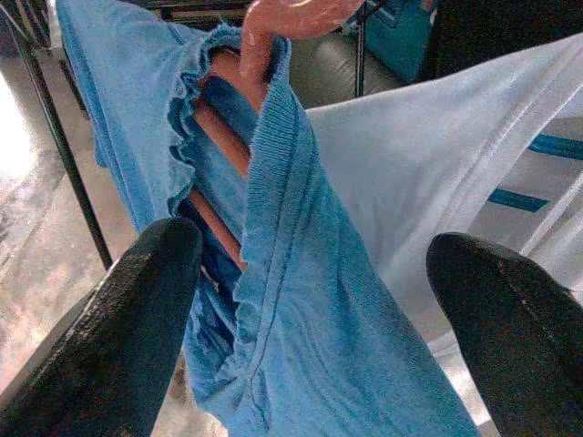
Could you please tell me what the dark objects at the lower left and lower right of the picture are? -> They are the black fingers of a gripper.
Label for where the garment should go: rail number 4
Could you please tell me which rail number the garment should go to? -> Rail number 4.
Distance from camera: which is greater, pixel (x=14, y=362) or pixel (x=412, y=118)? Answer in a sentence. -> Checking pixel (x=14, y=362) against pixel (x=412, y=118), the farther from the camera turns out to be pixel (x=14, y=362).
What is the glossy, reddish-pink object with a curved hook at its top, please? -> A clothes hanger.
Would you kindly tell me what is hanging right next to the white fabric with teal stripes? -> A blue cloth is hanging right next to the white fabric.
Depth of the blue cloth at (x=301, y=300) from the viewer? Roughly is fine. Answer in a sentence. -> The depth of the blue cloth at (x=301, y=300) is 121 millimeters.
